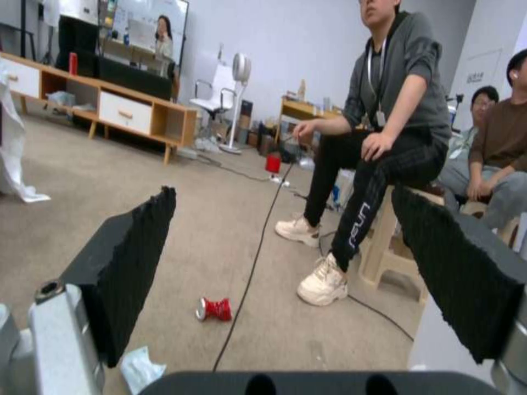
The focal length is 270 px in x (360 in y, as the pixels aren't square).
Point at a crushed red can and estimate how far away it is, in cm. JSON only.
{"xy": [215, 310], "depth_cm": 85.2}
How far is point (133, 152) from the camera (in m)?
2.344
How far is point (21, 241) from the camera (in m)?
0.933
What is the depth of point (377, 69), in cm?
136.4
